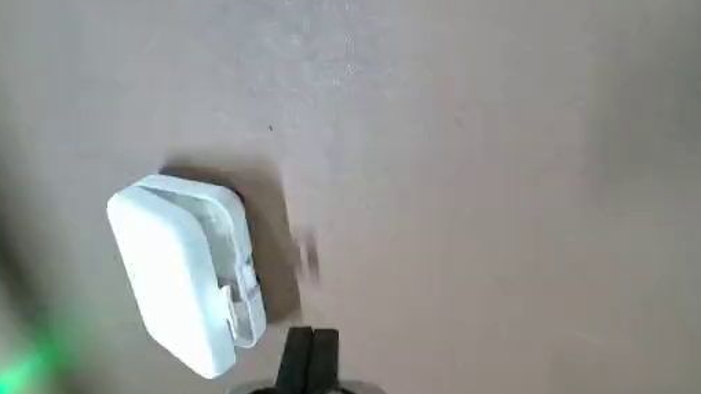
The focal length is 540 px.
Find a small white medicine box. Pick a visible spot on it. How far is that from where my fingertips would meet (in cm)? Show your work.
Where the fingertips would meet: pixel (316, 353), depth ≈ 15.6 cm
Small white medicine box: pixel (186, 274), depth ≈ 27.3 cm
Ahead = object depth - fingertip depth = 27.3 - 15.6 = 11.7 cm
Right of the fingertips ≈ -7.3 cm
Down from the fingertips ≈ 0.1 cm
Total distance = sqrt(ahead^2 + right^2 + down^2) = sqrt(11.7^2 + (-7.3)^2 + 0.1^2) = 13.8 cm
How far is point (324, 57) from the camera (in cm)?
23.5
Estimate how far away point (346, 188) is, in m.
0.263
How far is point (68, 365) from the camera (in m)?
0.518
